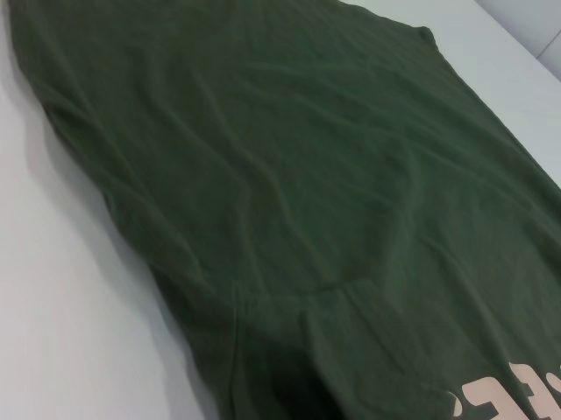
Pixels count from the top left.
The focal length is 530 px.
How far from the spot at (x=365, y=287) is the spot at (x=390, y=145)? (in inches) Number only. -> 6.8
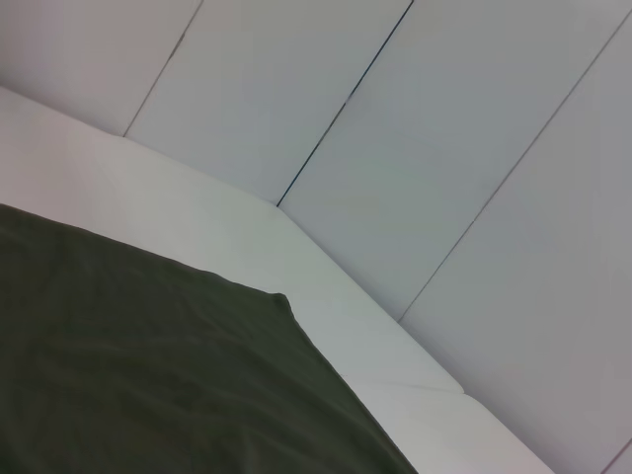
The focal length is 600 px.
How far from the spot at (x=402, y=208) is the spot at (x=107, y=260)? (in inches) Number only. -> 27.1
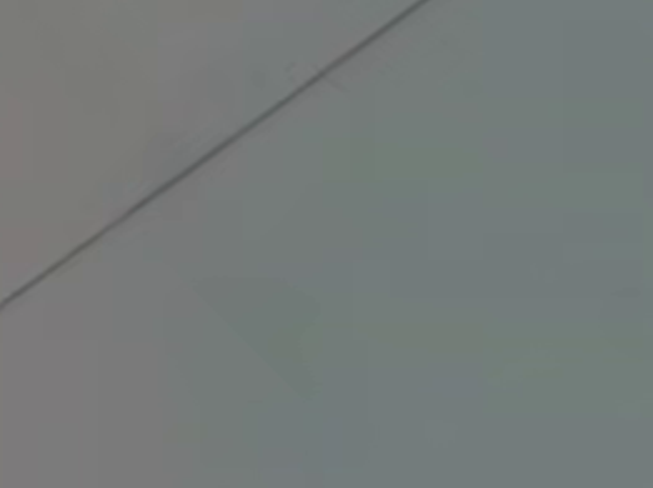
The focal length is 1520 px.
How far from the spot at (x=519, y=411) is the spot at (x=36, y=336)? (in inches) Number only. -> 11.2
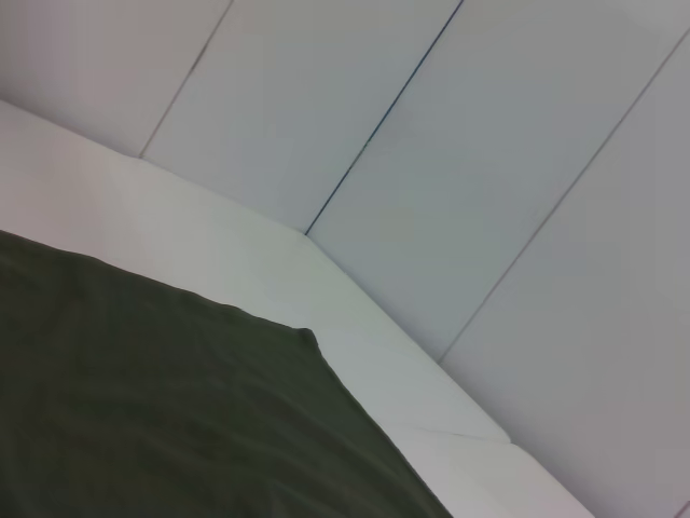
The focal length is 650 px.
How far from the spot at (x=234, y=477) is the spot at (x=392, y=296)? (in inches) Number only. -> 30.3
